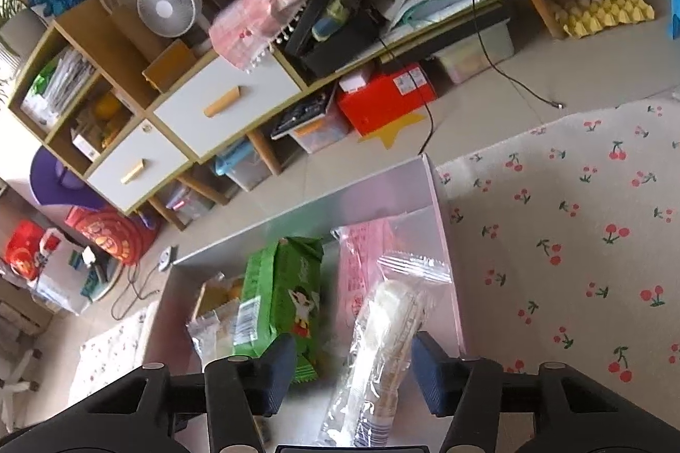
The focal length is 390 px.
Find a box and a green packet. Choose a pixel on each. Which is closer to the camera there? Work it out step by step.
Box: at (391, 95), depth ≈ 89.3 cm
Green packet: at (281, 280), depth ≈ 24.2 cm
Comparison: 24.2 < 89.3
Closer to the camera: green packet
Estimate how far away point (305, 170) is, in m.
1.04
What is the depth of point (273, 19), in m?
0.73
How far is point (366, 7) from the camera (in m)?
0.78
